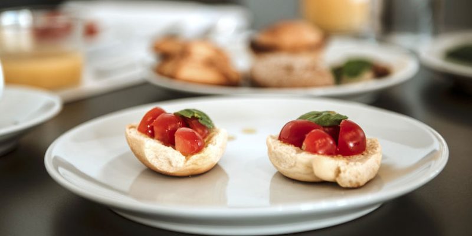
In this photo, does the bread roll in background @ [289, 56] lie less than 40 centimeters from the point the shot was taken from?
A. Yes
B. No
B.
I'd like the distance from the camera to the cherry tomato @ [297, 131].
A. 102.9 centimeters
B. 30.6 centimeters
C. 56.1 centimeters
C.
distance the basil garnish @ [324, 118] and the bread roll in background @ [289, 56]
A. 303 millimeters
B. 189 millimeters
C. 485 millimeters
A.
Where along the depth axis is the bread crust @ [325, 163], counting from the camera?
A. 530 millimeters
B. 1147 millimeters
A.
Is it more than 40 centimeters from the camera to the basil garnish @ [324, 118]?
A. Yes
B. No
A.
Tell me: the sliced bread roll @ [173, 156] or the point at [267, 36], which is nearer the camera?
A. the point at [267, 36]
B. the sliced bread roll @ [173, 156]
B.
